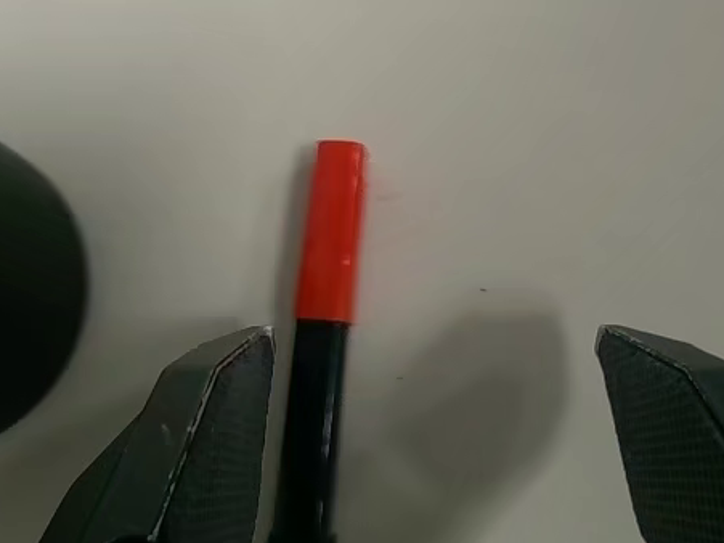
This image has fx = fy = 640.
The picture puts the red cap at (334, 227) at a depth of 11.5 cm.
The distance between the camera and the spot at pixel (20, 399) comes out to 11.2 cm.
From where the picture was taken, the spot at pixel (241, 203) is about 11.9 cm away.
Going straight from the spot at pixel (524, 506) to the red cap at (334, 227) covers 5.8 cm.
The range from the camera to the spot at pixel (334, 180) is 11.6 cm.
The distance from the spot at pixel (66, 200) to the spot at pixel (241, 203) is 3.4 cm.
